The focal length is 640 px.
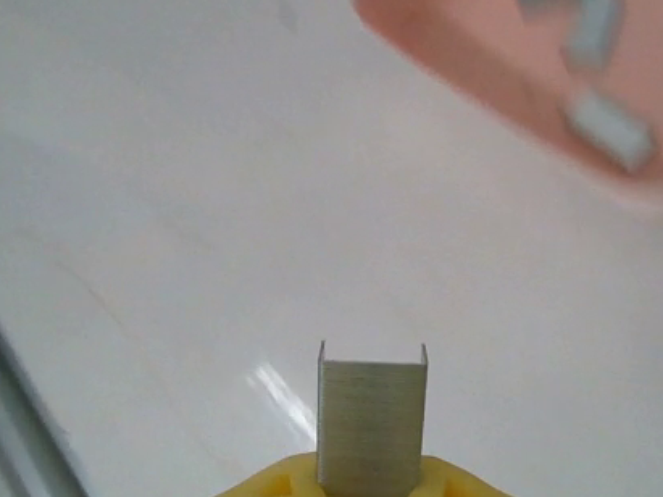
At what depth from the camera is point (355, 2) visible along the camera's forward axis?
20.8 cm

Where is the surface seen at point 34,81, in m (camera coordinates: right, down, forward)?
(-0.159, -0.089, 0.349)

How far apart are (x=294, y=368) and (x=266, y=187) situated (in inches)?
2.98

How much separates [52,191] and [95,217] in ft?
0.12

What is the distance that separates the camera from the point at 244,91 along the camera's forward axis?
0.925 feet

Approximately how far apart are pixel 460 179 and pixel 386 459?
16.3cm

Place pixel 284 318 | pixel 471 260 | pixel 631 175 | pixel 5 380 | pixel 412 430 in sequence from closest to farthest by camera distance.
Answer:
pixel 412 430, pixel 631 175, pixel 471 260, pixel 284 318, pixel 5 380

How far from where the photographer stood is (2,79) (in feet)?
1.19

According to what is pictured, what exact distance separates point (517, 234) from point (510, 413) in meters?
0.06

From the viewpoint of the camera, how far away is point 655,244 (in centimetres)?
19.5

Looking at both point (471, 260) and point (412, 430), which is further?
point (471, 260)

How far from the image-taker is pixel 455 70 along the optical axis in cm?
23.6

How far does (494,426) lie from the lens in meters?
0.21

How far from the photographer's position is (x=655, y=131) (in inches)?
7.85

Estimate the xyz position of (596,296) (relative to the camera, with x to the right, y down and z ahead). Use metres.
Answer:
(0.085, 0.015, 0.200)

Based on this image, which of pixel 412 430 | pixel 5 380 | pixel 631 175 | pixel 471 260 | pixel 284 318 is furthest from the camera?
pixel 5 380

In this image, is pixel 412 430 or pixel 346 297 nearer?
pixel 412 430

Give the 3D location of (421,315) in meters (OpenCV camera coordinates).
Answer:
(0.033, 0.024, 0.225)

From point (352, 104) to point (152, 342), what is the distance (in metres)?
0.13

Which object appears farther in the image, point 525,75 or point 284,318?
point 284,318

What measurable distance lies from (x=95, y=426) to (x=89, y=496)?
0.097 feet

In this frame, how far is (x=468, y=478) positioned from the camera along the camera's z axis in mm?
82

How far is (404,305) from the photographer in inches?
9.00
